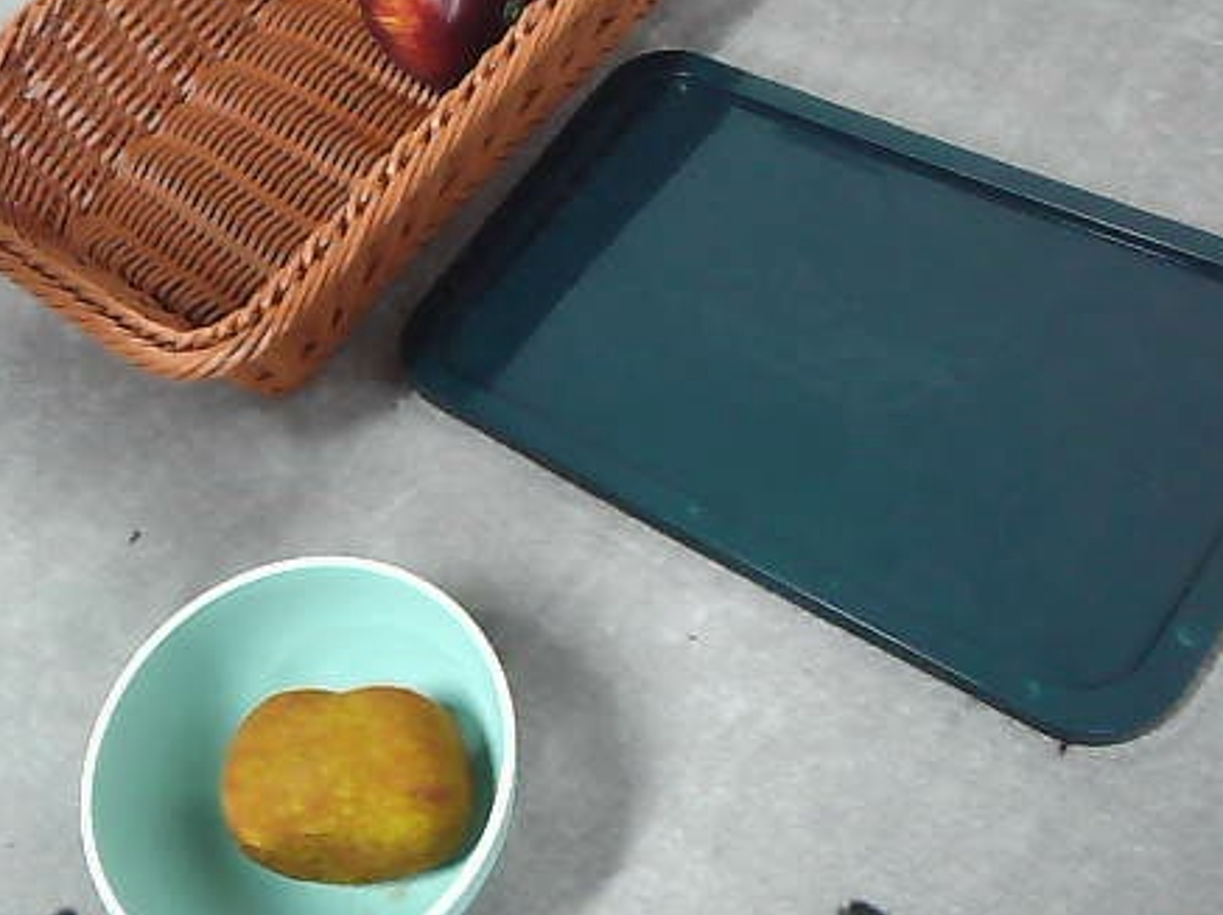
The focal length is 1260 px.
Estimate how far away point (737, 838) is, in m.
0.349
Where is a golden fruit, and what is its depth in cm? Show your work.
Pixel: (348, 784)
Edge pixels: (222, 784), (474, 784)
Apparent size = 474 − 222 = 252 px
Actual size ≈ 6.9 cm
Distance from the camera = focal length × actual size / apparent size = 1260 × 6.9 / 252 = 34.5 cm
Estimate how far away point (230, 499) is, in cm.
44.1
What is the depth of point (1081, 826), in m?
0.328
